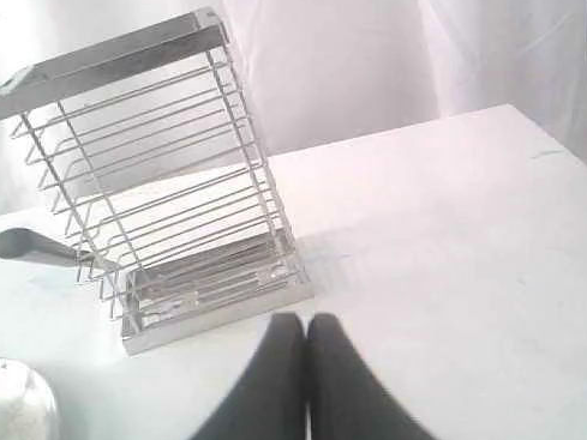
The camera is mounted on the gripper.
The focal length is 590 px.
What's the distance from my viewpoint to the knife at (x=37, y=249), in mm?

Approx. 403 mm.

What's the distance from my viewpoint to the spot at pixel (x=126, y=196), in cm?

Approx. 74.4 cm.

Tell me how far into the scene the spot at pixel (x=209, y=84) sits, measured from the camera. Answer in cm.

Approx. 77.0 cm.

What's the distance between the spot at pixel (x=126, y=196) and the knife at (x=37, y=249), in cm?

Approx. 34.7 cm.

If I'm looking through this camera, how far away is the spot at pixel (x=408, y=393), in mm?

Approx. 363 mm.

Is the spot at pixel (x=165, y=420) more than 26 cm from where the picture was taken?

Yes.

